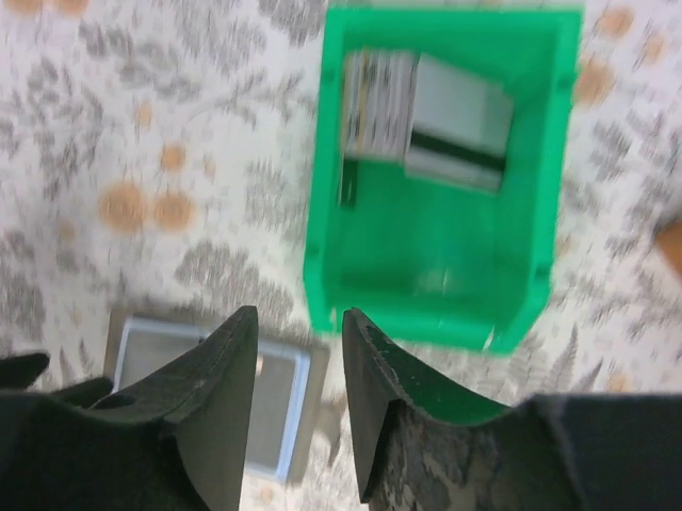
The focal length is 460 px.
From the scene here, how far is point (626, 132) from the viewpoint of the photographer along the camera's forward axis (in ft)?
0.97

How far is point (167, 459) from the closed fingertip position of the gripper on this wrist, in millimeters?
97

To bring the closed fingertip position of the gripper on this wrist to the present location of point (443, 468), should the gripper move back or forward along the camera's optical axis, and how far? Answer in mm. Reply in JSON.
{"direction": "back", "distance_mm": 98}

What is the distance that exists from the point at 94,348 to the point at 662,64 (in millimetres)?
430

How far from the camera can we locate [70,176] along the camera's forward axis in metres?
0.33

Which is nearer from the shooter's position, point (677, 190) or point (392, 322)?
point (392, 322)

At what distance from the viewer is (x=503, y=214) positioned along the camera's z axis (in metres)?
0.29

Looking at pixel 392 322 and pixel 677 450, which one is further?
pixel 392 322

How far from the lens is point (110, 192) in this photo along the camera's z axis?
1.088ft

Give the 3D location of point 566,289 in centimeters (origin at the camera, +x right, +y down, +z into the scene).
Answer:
(14.3, 2.2, 30.6)

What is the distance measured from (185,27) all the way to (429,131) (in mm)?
196

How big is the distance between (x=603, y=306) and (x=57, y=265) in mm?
389

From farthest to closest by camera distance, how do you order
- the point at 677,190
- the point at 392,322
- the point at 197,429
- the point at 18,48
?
1. the point at 18,48
2. the point at 677,190
3. the point at 392,322
4. the point at 197,429

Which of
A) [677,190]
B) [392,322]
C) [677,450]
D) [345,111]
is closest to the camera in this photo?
[677,450]

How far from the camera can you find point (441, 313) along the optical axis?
274 millimetres

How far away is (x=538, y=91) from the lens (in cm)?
24.2

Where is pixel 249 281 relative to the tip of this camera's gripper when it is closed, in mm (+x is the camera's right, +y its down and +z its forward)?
(-52, -1, 177)

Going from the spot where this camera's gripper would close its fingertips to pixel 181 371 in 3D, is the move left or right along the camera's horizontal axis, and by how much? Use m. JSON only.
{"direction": "left", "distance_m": 0.018}

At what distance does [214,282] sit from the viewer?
1.077 ft

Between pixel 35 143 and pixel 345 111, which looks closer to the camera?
pixel 345 111

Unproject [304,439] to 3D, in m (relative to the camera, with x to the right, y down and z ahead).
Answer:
(-0.027, 0.131, 0.324)

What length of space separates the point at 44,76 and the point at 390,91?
0.27m

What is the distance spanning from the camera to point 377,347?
10.7 centimetres

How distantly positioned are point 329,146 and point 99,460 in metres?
0.21

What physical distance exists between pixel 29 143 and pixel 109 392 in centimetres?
20.7

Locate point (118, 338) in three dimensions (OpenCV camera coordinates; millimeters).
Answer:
(-171, 63, 339)

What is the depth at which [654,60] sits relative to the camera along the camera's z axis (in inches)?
11.50
